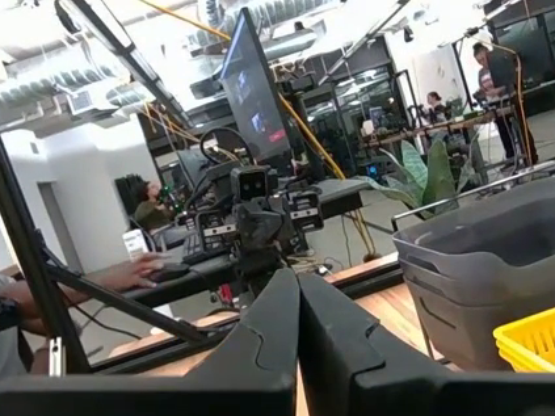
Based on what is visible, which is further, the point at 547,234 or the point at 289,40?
the point at 289,40

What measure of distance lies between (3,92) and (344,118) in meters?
3.793

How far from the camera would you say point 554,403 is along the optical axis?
3.6 centimetres

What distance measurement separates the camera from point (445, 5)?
5204 mm

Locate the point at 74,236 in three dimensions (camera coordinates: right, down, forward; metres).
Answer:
(-2.470, 0.350, 5.015)

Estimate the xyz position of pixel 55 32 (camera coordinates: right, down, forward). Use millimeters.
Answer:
(-2149, -1701, 3997)

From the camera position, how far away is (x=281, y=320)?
0.076 m

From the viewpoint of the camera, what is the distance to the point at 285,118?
3.607ft

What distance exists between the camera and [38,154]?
16.387ft

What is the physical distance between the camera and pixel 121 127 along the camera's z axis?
5.140 m

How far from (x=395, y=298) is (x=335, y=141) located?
15.810ft

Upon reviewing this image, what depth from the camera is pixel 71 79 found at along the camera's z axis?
4.262 metres

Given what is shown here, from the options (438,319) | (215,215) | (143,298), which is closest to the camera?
(438,319)

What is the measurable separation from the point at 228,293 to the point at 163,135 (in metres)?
4.415

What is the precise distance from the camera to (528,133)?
443.3cm

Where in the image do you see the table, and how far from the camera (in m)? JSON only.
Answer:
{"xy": [395, 318], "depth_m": 0.650}
